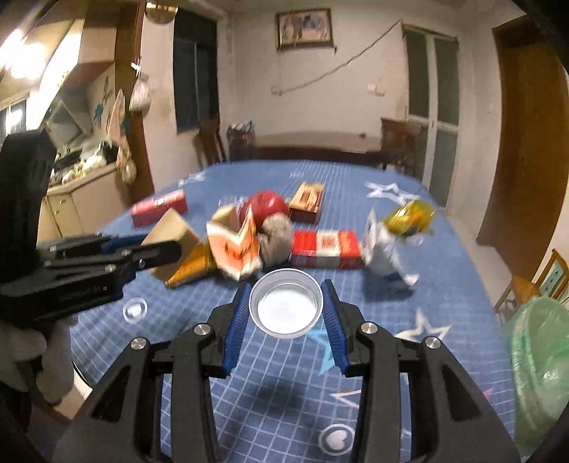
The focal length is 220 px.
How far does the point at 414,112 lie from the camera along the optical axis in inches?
64.20

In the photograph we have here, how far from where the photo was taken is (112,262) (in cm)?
9.8

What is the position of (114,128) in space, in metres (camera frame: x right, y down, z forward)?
(-1.183, -0.730, 1.007)

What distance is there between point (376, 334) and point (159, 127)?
177.0cm

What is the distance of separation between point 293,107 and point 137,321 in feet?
7.544

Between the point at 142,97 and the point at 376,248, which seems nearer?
the point at 376,248

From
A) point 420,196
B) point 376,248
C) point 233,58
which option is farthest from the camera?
point 233,58

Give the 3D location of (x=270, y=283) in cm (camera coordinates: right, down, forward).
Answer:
(-1.0, 2.9, 12.9)

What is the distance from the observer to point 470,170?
1610 millimetres

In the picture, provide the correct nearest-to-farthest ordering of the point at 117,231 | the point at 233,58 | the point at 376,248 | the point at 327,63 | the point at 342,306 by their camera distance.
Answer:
the point at 342,306 → the point at 376,248 → the point at 117,231 → the point at 327,63 → the point at 233,58

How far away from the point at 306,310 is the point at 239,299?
0.131ft

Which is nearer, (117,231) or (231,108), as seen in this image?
(117,231)

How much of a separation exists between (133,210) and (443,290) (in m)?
0.557

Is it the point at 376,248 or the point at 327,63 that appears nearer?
the point at 376,248

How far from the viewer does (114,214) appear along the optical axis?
4.116ft

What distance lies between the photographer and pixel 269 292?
128 mm

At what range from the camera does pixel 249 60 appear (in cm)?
181.9

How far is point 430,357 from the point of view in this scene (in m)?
0.056

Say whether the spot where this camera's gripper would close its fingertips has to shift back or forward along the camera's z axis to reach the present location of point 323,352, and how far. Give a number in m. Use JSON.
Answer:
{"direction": "forward", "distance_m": 0.041}

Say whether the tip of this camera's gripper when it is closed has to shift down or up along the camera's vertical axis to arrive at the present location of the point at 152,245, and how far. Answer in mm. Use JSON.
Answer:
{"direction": "up", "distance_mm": 29}

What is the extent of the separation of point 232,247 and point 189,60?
219.0 centimetres

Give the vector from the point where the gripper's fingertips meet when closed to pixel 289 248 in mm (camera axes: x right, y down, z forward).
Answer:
(2, -21, 132)

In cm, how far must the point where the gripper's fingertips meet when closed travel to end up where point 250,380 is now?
9.1

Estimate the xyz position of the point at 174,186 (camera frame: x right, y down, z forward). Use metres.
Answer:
(-0.347, -0.151, 0.602)

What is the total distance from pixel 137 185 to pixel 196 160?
63.1 centimetres

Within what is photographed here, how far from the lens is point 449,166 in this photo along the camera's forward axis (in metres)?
1.748

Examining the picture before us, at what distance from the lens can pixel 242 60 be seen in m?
1.828
